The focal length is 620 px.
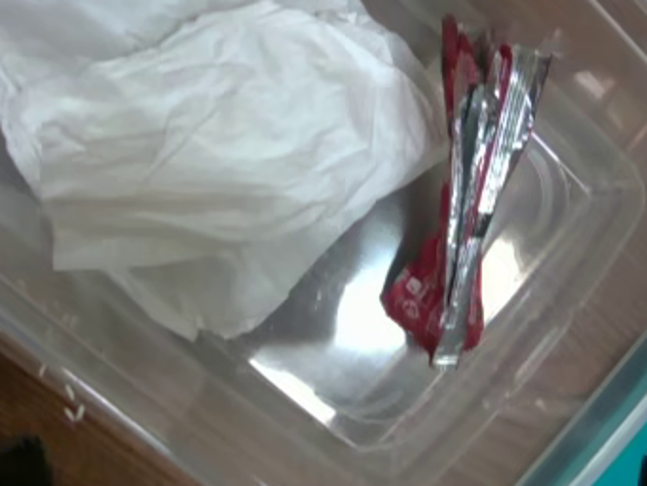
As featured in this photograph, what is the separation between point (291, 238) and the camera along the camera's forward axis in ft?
0.791

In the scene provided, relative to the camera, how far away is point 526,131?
0.648 ft

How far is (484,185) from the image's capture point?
0.206 m

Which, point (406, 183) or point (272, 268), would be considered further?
point (406, 183)

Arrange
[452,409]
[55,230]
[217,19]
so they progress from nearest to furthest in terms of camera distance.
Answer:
[55,230] → [217,19] → [452,409]

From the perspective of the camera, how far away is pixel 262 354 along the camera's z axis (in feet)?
0.880

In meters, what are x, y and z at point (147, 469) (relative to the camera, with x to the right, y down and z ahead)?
(-0.076, 0.098, 0.268)

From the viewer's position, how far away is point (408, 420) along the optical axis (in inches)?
10.94

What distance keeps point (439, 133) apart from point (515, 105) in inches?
2.35

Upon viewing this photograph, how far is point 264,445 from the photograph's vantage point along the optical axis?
10.59 inches

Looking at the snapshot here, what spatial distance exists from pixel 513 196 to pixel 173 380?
168 millimetres

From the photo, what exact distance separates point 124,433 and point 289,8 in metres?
0.187

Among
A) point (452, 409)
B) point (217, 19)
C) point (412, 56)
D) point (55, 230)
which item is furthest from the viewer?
point (452, 409)

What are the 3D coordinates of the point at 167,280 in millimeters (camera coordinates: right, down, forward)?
(-57, 14, 231)

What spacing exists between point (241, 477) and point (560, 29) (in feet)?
0.720

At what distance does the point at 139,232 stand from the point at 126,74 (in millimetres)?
63

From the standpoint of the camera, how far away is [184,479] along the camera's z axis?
27.0cm

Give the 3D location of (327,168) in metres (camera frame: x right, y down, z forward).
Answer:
(0.002, -0.028, 0.231)

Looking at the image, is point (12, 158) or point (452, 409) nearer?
point (12, 158)

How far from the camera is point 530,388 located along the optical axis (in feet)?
0.925

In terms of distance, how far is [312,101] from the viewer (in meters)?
0.228

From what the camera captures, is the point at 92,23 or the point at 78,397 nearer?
the point at 92,23
